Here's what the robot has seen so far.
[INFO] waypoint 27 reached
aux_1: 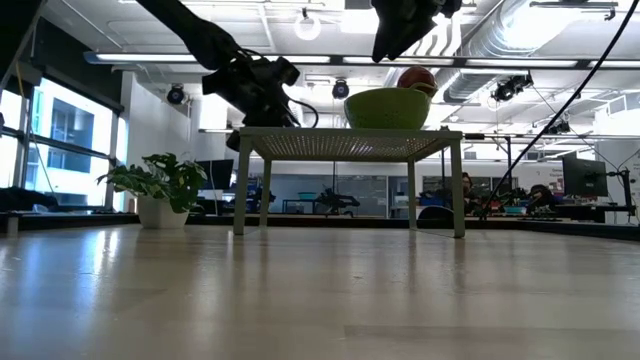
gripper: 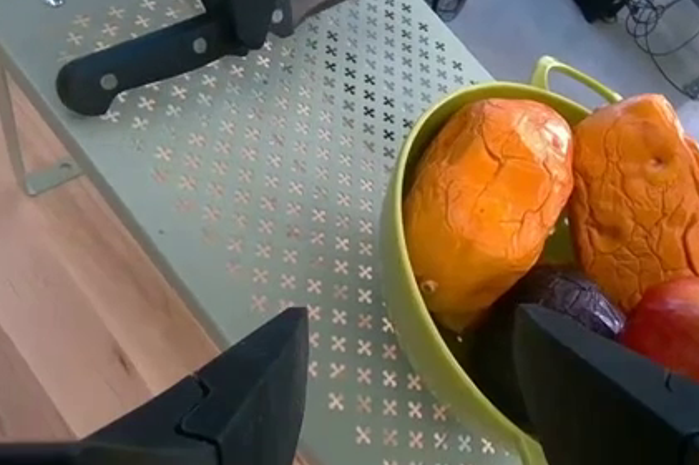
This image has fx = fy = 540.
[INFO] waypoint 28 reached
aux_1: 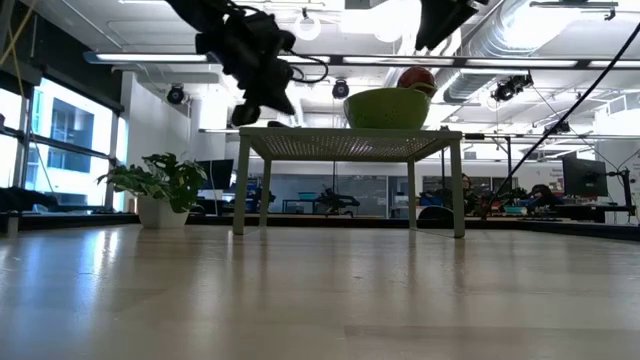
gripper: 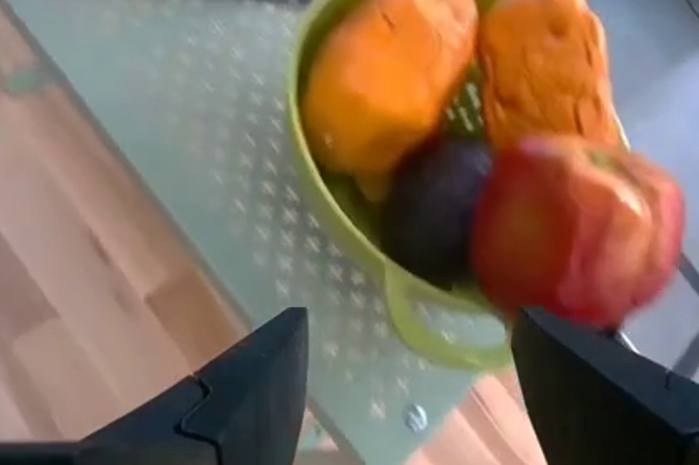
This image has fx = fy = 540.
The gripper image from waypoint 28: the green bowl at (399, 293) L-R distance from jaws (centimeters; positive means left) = 0.2
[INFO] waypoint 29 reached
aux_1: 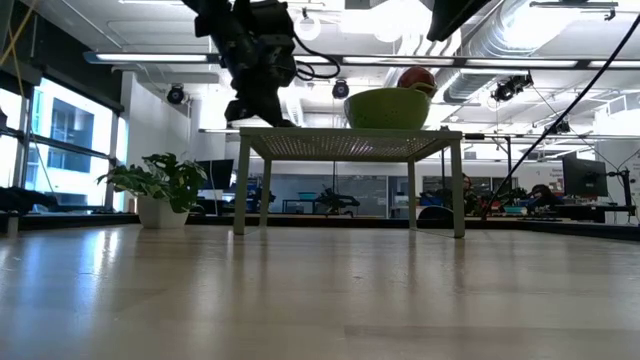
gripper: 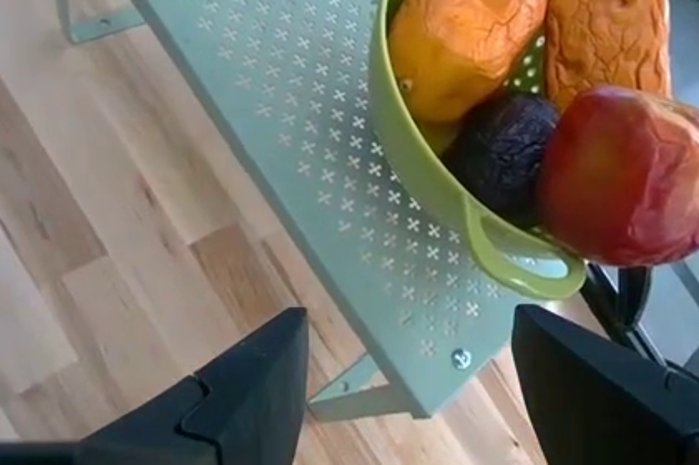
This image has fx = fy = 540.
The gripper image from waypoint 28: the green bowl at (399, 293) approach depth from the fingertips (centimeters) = 5.4
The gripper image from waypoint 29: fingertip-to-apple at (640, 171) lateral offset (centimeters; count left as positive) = -6.9
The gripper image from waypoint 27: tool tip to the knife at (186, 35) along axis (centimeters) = 13.8
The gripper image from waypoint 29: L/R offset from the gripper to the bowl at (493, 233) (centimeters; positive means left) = -3.2
